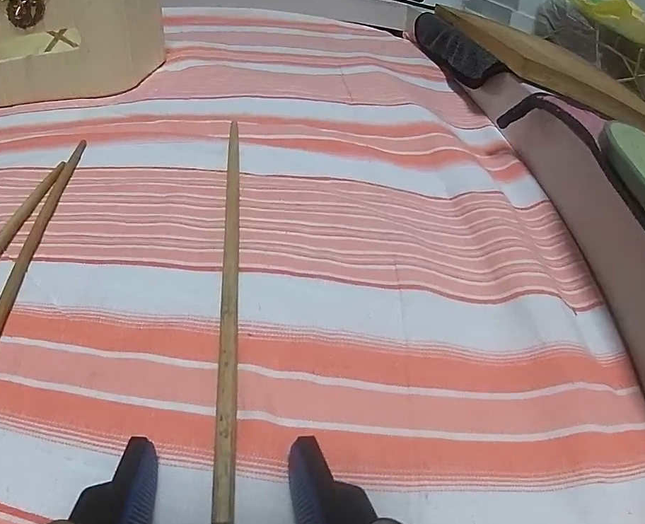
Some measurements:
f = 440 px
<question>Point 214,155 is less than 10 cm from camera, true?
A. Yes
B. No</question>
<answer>B</answer>
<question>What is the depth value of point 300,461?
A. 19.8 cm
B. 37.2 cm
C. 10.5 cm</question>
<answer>C</answer>
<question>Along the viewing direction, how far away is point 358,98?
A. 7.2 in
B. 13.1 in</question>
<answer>B</answer>
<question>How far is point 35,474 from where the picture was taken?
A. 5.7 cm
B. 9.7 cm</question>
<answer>B</answer>
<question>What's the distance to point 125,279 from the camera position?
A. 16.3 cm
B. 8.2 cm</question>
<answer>A</answer>
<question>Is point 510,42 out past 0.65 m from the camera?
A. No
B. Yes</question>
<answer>A</answer>
